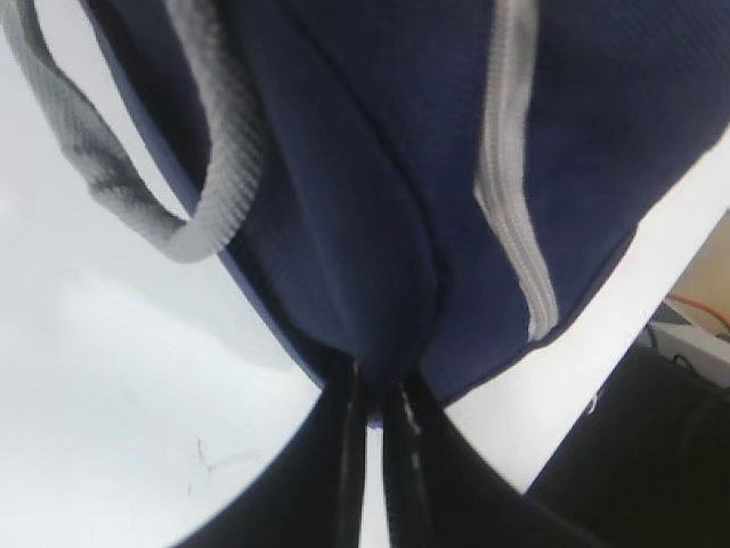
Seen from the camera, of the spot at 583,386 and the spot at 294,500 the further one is the spot at 583,386.
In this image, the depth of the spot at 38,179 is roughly 31 cm.
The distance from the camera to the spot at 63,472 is 31 cm.
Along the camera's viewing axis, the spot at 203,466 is 31 cm out.
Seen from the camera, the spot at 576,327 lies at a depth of 32 cm.
